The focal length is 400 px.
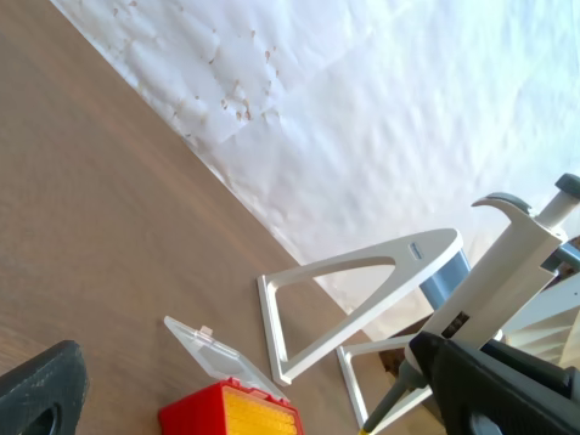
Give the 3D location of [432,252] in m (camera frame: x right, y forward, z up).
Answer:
(0.166, 0.482, -0.041)

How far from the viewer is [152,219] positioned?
16.44 inches

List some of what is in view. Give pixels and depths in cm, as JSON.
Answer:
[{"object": "pipette", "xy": [514, 259], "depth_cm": 24.6}, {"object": "open tip box", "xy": [231, 413], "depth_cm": 27.0}]

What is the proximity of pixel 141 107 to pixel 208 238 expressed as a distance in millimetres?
207

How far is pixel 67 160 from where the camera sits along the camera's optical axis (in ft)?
1.103

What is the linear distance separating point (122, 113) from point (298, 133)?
0.290m

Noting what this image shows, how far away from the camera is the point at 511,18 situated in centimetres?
63.4

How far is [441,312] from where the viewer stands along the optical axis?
27.9cm

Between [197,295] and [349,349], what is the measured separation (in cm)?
44.3

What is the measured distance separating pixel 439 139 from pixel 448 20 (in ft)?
0.678

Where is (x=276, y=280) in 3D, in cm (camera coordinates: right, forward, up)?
(-2.1, 58.7, -9.3)

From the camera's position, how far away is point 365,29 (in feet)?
1.910

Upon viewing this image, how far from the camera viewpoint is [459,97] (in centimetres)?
69.9

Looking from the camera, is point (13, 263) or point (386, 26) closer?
point (13, 263)

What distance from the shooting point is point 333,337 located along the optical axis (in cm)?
48.0

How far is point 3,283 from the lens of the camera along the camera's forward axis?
0.738 feet

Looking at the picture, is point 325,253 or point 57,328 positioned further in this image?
point 325,253

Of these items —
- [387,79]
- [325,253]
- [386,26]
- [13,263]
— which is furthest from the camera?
[325,253]
